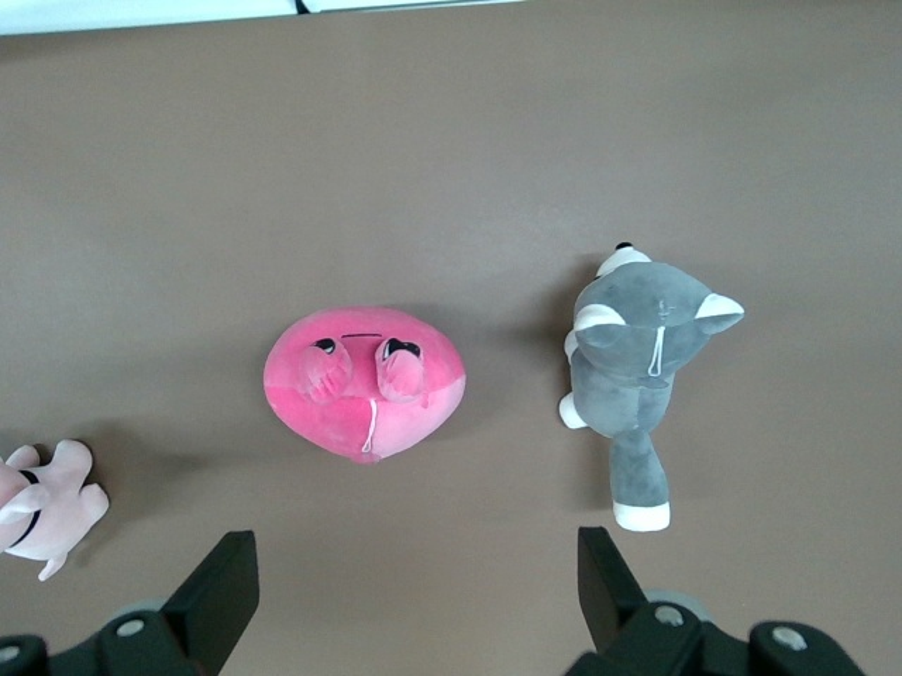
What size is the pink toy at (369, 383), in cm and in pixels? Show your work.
Real span ~ 17.0 cm
Edge pixels: (280, 338), (445, 421)
Apparent span = sqrt((445 - 280)**2 + (421 - 338)**2) = 185 px
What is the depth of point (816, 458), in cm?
62.6
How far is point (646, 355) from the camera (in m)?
0.462
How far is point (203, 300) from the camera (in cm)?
59.2
